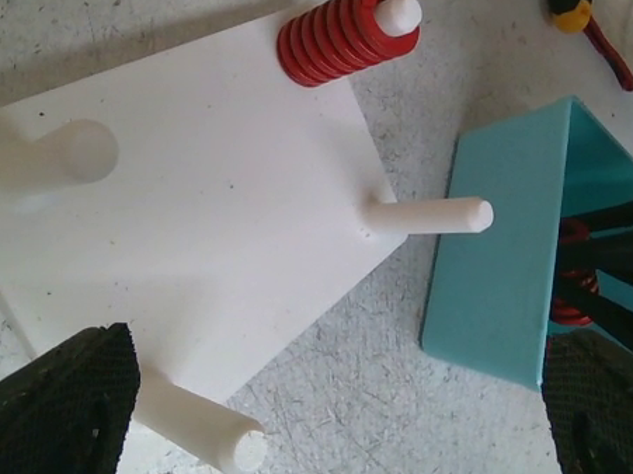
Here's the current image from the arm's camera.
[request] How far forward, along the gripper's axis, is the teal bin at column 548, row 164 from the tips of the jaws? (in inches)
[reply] 6.7 inches.
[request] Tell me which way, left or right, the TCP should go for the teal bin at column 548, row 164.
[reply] Right.
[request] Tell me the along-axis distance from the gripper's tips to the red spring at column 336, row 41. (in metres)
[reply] 0.127 metres.
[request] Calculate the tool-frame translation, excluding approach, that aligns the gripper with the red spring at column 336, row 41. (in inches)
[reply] Left 0.2 inches, then up 1.1 inches.
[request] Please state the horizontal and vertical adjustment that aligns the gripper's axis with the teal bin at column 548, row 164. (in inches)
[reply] Right 3.8 inches, then down 1.6 inches.
